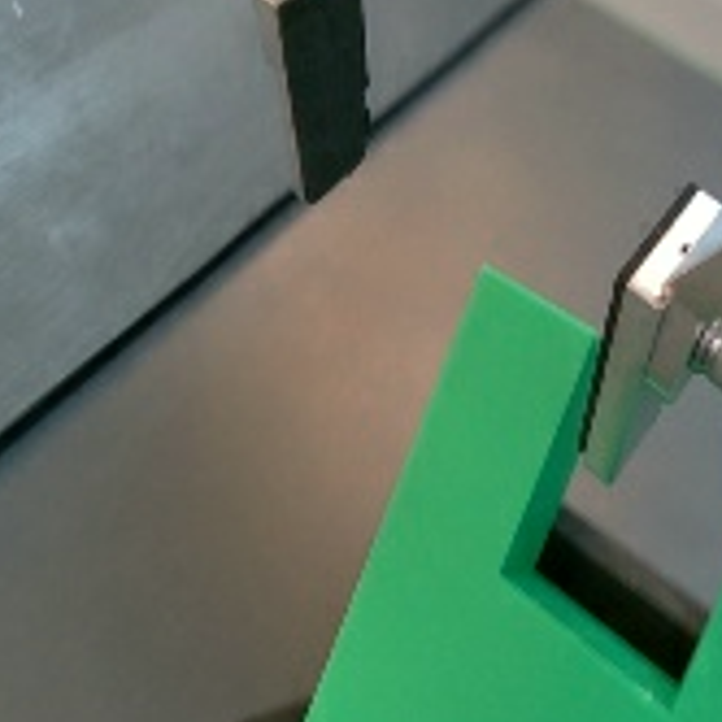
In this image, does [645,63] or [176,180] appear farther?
[645,63]

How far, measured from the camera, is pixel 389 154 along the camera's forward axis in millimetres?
361

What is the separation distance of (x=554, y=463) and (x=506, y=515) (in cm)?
1.5

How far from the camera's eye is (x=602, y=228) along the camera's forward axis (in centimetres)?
31.5

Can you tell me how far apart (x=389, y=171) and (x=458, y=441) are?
216 mm

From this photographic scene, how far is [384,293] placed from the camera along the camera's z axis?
0.300m

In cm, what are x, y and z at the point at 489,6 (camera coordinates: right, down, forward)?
(8.0, -16.3, 42.4)

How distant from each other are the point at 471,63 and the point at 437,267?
14.7cm

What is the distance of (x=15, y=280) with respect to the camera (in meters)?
0.274

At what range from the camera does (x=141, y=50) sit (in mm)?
313

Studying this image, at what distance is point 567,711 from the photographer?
5.23 inches

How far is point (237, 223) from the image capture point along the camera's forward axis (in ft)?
1.047

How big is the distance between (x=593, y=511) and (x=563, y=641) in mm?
101

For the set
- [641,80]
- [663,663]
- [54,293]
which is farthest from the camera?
[641,80]

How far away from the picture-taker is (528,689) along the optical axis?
0.451 feet

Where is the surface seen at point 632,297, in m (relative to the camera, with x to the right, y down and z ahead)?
(0.044, -0.008, 0.108)

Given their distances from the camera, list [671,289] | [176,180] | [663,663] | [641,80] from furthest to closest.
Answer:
[641,80] → [176,180] → [663,663] → [671,289]

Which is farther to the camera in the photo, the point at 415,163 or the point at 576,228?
the point at 415,163

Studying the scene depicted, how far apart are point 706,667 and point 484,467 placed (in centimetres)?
5.4

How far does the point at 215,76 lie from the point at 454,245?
0.125 meters

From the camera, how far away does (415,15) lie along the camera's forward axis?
0.393 m

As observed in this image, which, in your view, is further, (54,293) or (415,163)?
(415,163)

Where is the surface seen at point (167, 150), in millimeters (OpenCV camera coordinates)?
(-84, -69, 311)
